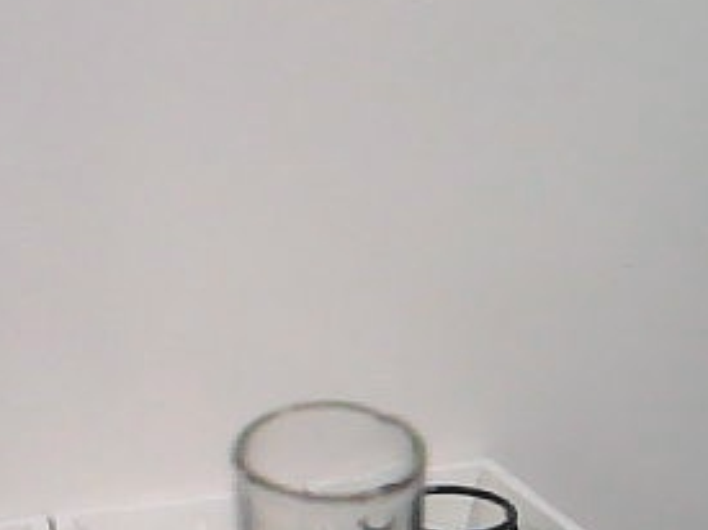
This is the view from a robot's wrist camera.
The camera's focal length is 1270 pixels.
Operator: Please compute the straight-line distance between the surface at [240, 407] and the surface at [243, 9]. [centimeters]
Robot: They're about 25.9 cm apart.
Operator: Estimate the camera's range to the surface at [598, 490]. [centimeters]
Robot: It's 95.8 cm away.
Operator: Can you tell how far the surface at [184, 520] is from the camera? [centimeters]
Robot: About 83.9 cm from the camera.
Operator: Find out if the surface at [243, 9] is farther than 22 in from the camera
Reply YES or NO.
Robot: YES
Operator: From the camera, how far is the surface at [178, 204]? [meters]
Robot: 0.807 m or so.
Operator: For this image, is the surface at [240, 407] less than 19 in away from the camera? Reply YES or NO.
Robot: NO
